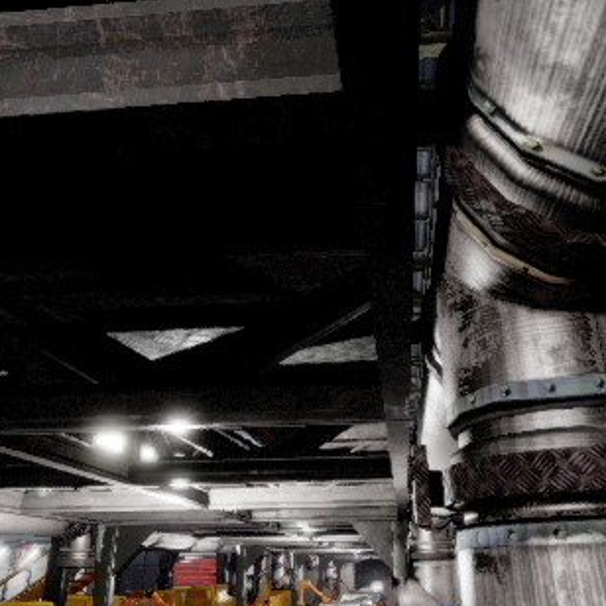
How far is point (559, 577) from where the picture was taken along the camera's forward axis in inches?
37.7

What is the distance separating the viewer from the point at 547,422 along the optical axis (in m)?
1.05

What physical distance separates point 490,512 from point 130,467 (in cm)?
415

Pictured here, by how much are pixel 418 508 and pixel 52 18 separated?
3.30 ft

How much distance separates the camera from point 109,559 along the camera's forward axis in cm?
866

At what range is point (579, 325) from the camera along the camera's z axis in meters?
1.07

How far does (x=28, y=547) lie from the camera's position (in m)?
37.6

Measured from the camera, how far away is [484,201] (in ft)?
2.93

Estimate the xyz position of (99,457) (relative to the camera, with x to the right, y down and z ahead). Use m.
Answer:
(-1.34, 1.02, 4.34)

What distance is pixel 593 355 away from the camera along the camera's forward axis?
104cm

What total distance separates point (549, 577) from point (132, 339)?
356 centimetres

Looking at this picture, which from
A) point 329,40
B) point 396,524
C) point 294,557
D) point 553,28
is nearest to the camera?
point 553,28

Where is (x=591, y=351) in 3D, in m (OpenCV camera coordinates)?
(0.49, 0.08, 1.05)

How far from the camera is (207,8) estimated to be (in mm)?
907

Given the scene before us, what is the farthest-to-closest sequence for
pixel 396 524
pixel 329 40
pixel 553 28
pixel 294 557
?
pixel 294 557 → pixel 396 524 → pixel 329 40 → pixel 553 28

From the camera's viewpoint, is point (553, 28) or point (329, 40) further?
point (329, 40)

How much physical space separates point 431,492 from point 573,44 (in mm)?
873

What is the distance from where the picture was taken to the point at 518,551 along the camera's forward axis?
3.31 ft

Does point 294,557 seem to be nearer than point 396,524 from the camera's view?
No

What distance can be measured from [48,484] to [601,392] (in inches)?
183

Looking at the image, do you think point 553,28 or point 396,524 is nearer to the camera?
point 553,28

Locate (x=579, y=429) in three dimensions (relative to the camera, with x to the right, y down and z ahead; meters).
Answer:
(0.45, 0.21, 1.01)

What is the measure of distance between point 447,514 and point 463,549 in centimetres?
441
